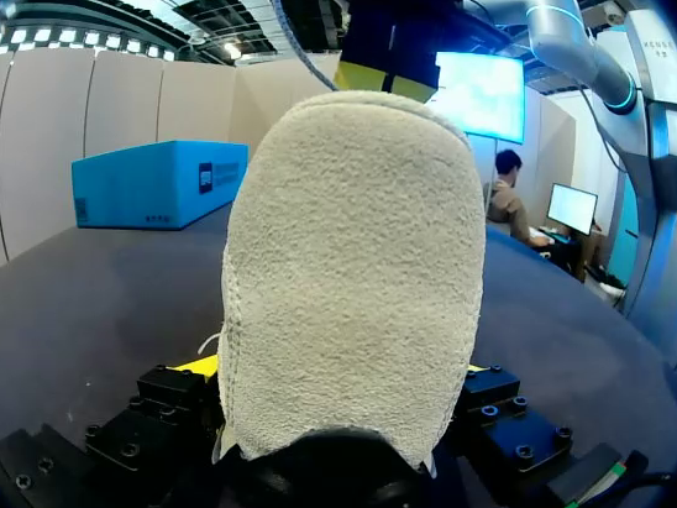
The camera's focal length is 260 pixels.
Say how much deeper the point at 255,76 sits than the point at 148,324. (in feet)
6.4 feet.

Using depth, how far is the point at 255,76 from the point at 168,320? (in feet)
9.1 feet.

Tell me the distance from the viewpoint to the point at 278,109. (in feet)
7.1 feet.

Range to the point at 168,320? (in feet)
0.5 feet.

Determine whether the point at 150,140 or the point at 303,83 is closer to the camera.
The point at 150,140.

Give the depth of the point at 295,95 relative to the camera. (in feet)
6.9 feet.

